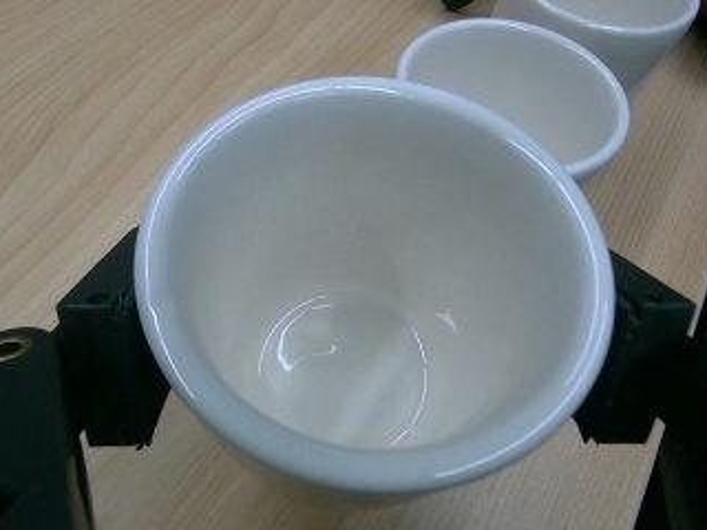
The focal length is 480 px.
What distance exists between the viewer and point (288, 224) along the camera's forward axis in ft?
0.345

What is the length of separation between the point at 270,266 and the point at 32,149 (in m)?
0.152

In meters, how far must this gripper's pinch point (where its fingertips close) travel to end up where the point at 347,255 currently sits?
0.010

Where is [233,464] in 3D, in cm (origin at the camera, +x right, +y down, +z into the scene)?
(-3.6, 6.0, 14.1)

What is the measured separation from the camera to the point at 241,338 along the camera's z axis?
11.0cm

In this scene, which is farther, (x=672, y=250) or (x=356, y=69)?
(x=356, y=69)

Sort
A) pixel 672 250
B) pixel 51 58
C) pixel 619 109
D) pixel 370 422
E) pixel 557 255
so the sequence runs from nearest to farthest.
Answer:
pixel 557 255
pixel 370 422
pixel 619 109
pixel 672 250
pixel 51 58

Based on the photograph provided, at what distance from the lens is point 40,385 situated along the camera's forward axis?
62 mm

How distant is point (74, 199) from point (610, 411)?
0.624ft

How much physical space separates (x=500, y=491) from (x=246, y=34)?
0.234 meters

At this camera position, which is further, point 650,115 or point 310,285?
point 650,115

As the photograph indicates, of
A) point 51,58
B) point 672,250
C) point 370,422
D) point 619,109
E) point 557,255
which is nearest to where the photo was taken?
point 557,255

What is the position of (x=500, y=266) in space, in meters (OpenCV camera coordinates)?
(0.029, 0.000, 0.098)

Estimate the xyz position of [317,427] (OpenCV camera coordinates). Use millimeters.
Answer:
(-8, 37, 108)

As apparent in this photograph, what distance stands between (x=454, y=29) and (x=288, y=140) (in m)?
0.078

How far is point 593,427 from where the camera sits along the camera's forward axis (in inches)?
3.32

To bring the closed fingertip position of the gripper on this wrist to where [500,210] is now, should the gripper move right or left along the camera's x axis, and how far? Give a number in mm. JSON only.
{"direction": "right", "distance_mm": 31}

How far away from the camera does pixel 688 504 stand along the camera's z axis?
0.071m

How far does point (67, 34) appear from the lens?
23.2 cm

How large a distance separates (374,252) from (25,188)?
15.4 centimetres

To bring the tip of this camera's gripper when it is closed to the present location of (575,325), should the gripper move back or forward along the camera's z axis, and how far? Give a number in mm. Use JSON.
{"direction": "back", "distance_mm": 29}

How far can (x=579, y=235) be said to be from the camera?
3.31 inches

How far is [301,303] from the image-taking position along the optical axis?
12.3cm

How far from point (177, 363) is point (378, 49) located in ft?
0.729

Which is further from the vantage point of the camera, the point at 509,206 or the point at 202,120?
the point at 202,120

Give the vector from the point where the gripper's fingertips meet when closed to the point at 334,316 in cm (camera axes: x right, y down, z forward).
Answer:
(-0.2, 1.8, 1.6)

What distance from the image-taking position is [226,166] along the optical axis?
0.090 metres
